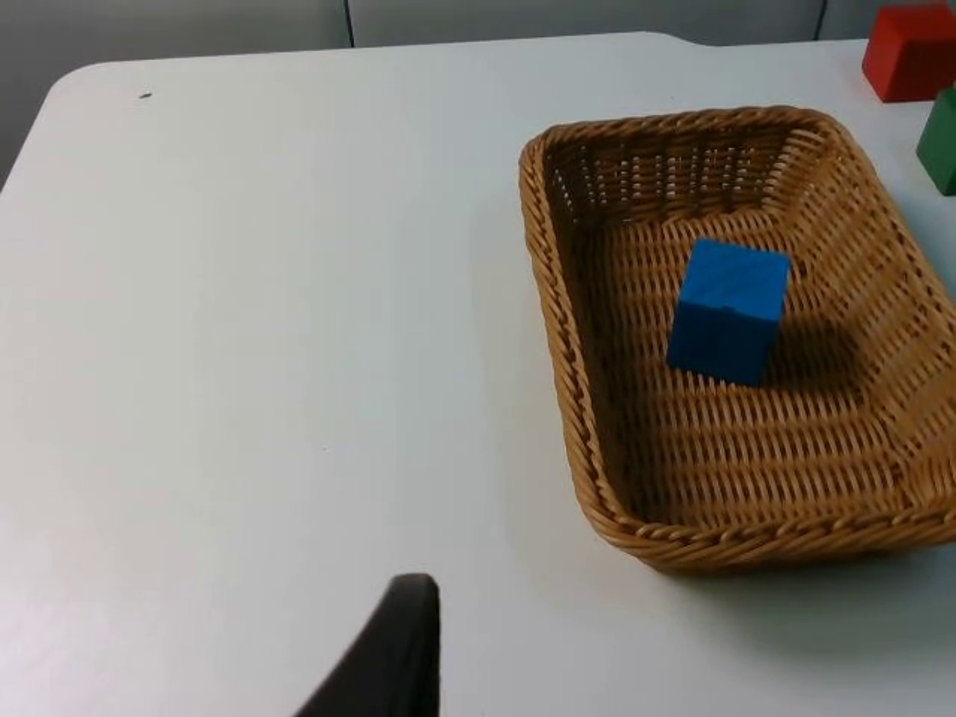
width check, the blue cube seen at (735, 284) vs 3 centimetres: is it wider yes
